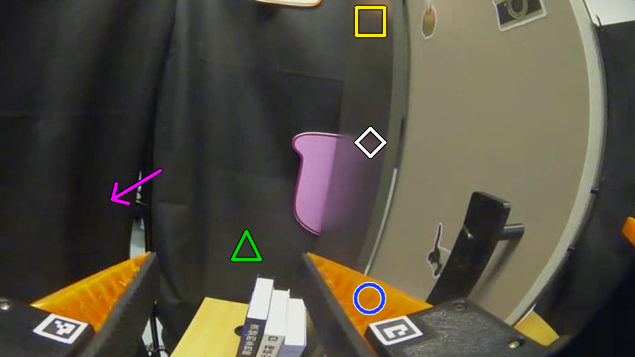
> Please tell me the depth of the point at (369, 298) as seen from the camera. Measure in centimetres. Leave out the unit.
11.2
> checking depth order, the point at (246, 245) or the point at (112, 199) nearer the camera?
point at (112, 199)
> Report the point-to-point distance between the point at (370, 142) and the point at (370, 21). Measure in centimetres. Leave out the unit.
21.2
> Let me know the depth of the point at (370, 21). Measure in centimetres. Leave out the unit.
38.7
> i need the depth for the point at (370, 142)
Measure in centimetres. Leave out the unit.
39.4
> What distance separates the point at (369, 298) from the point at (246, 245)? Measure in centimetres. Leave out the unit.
66.1
